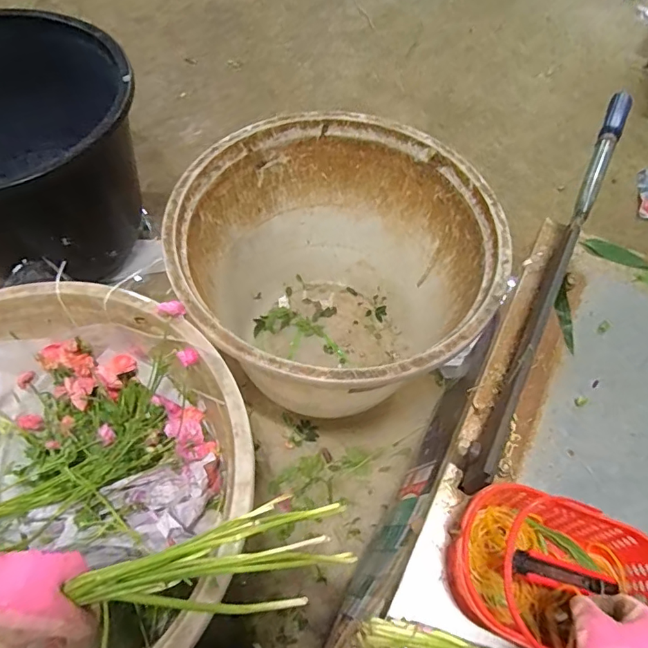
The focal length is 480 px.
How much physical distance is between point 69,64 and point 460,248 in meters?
1.258

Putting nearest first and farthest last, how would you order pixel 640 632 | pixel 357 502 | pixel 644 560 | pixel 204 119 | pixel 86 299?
pixel 640 632
pixel 644 560
pixel 86 299
pixel 357 502
pixel 204 119

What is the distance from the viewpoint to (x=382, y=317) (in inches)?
61.38

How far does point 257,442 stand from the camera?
133.1 centimetres

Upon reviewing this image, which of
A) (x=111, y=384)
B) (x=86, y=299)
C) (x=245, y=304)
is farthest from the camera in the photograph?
(x=245, y=304)

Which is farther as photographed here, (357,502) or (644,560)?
(357,502)

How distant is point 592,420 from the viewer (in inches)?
23.79

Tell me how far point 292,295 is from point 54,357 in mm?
755

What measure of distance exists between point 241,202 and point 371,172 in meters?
0.365

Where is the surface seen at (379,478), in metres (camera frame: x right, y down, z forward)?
(0.151, 0.423, 1.311)

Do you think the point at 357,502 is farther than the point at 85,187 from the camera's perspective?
No

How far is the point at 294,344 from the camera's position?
4.894 feet

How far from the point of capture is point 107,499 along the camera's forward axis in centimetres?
94.5

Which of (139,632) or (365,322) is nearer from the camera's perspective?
(139,632)

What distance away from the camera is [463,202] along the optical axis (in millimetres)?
1172

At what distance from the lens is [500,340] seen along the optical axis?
662 millimetres

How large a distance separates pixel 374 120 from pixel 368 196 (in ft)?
0.706

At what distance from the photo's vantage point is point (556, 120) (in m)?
2.194

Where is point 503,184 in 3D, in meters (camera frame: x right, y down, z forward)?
(0.759, -0.590, 2.030)

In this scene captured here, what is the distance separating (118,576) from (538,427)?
1.600 ft

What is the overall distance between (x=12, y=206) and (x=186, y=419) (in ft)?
3.471

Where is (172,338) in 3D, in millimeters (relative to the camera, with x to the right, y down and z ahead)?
(-280, 27, 890)

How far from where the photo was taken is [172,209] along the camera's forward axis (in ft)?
3.375
